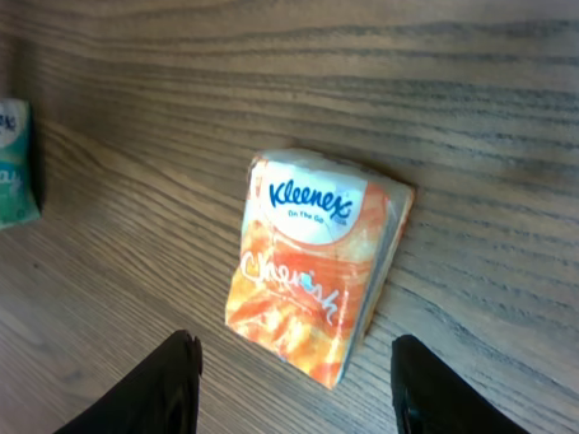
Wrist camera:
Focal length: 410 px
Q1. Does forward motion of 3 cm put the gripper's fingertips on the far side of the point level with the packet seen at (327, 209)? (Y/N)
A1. N

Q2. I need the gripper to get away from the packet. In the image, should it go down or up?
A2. Down

